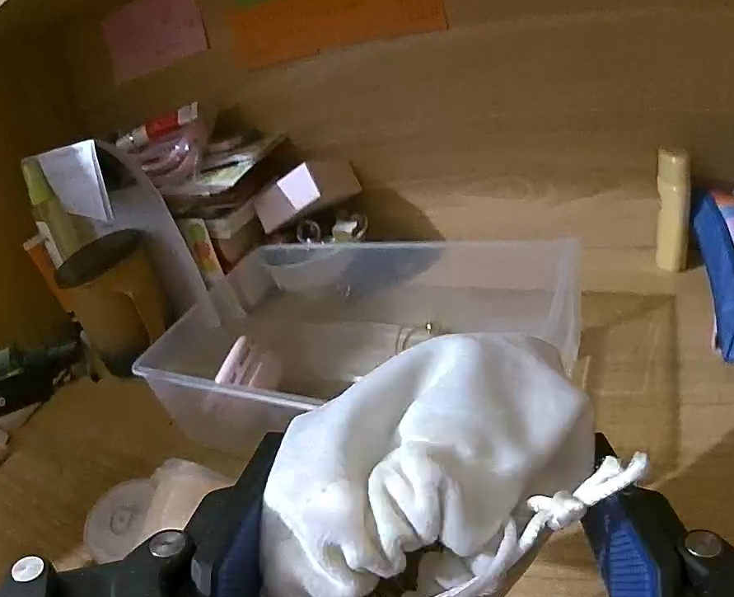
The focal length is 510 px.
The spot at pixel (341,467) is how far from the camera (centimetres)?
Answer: Around 8.6 centimetres.
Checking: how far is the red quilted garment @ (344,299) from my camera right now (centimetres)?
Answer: I don't see the red quilted garment anywhere in the frame.
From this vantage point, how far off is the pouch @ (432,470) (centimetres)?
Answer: Around 8.2 centimetres.
